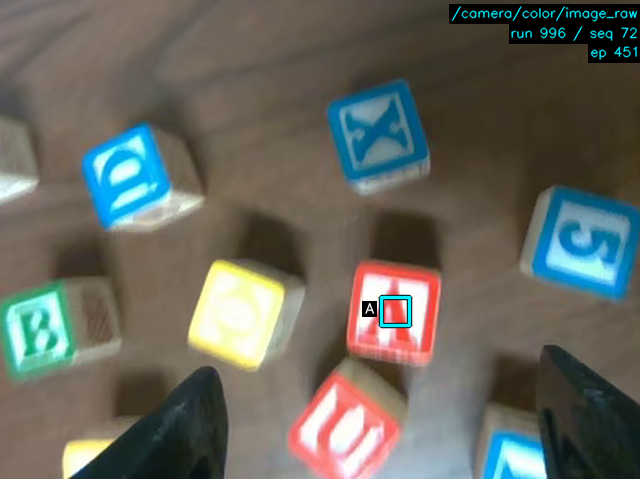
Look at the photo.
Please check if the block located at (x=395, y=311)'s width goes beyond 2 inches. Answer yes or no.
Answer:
no
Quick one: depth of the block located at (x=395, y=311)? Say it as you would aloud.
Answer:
seven inches
